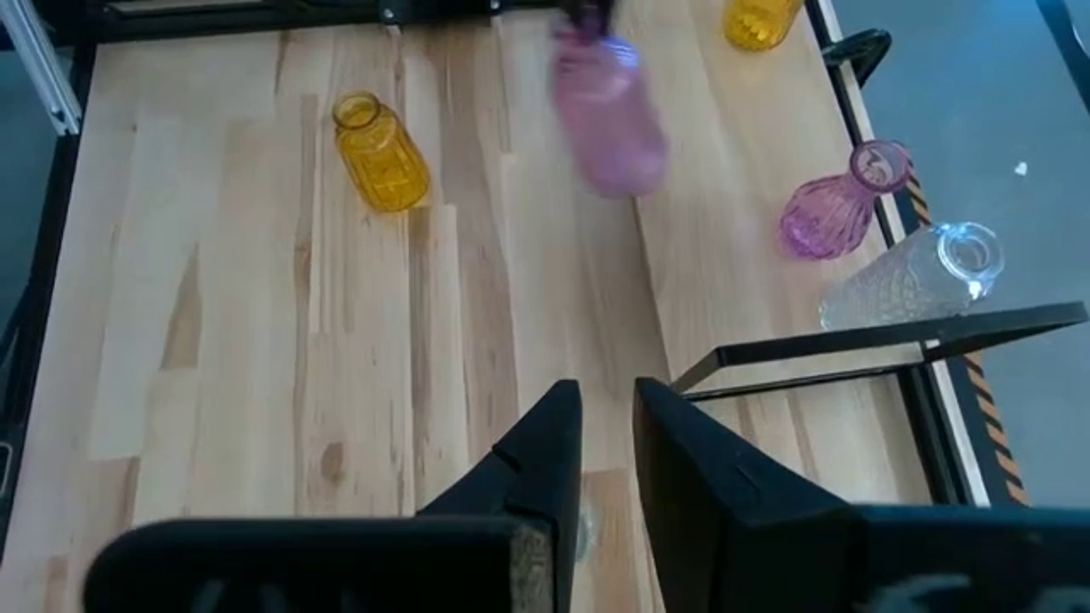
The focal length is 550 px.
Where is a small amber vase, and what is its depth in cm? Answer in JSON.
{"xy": [380, 154], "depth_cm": 43.9}
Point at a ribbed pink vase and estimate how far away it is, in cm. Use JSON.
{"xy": [826, 218], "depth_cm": 39.3}
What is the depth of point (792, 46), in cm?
50.9
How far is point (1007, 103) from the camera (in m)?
1.576
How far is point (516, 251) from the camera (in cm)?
49.8
